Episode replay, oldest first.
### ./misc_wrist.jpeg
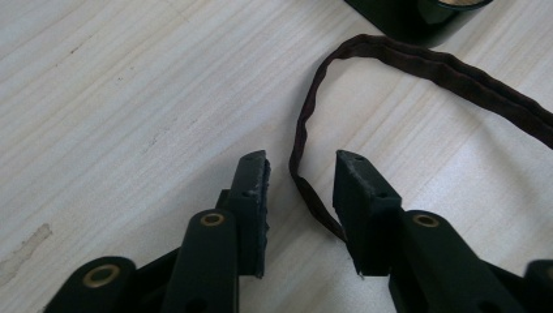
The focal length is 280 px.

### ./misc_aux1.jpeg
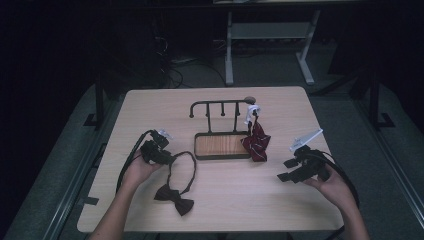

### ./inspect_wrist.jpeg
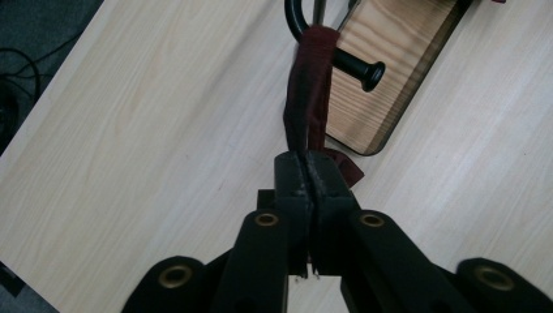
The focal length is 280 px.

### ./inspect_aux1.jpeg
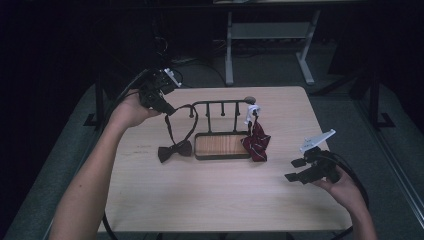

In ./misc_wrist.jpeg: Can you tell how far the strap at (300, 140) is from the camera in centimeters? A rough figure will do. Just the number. 12
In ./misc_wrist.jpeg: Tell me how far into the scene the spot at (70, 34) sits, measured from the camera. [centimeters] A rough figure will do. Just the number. 13
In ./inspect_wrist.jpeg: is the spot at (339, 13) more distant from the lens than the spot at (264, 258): yes
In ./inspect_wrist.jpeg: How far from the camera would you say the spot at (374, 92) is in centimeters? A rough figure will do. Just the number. 29
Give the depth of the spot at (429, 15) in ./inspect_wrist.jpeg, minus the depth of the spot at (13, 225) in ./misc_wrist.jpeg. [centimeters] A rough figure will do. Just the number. 18
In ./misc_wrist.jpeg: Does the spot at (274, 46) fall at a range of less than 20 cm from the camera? yes
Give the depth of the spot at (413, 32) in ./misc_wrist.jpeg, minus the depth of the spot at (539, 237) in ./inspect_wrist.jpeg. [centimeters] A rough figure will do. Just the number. -15
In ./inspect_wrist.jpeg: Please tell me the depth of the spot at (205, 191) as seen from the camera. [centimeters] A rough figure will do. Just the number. 31
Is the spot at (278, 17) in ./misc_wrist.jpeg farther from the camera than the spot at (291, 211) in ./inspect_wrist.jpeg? yes
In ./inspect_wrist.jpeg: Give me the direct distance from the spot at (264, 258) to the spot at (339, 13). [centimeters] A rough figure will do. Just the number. 31
